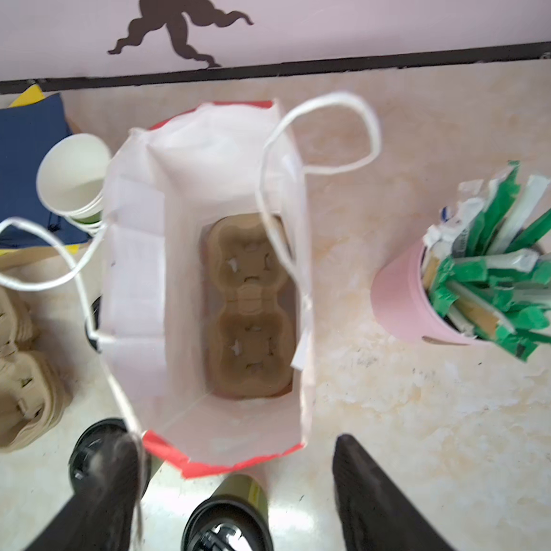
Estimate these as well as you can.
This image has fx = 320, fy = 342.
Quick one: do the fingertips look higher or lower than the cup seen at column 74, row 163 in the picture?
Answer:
The fingertips are lower in the picture.
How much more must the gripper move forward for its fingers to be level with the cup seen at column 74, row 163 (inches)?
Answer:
It's 12.7 in.
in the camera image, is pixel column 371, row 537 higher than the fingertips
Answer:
No.
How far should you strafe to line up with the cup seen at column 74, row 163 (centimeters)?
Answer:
About 18.0 cm left, I think.
